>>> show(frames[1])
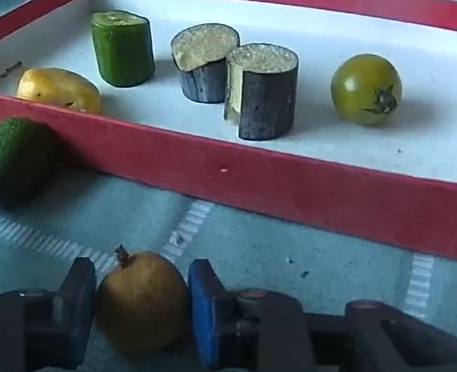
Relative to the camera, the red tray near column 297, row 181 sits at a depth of 18.2 cm.
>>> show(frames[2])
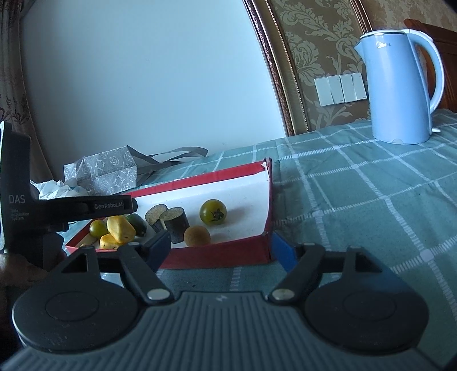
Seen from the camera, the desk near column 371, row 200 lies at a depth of 20.9 cm.
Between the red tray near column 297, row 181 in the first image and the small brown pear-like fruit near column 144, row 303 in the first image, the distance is 7.9 cm.
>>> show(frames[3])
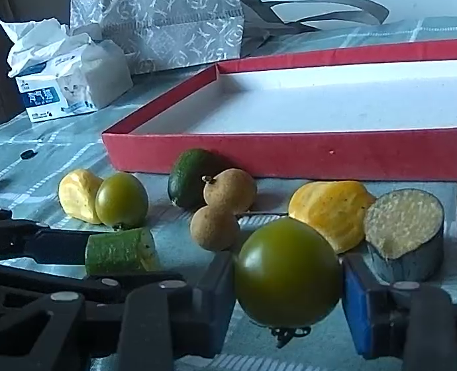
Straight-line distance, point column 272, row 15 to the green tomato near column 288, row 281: 64.3 cm.
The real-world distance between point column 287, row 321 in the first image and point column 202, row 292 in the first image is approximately 2.8 cm.
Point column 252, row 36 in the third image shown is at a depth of 65.0 cm.
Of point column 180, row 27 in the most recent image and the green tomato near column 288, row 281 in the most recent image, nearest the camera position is the green tomato near column 288, row 281 in the most recent image.
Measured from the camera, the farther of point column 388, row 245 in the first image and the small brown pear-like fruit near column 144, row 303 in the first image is point column 388, row 245 in the first image.
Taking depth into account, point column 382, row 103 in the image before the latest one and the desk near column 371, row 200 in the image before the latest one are 25.4 cm apart.
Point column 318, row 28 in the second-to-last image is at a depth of 48.4 cm.
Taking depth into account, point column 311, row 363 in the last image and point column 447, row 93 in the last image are 27.9 cm apart.
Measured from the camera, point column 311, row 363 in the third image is 18.0 cm away.
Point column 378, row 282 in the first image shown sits 17.7 cm from the camera.
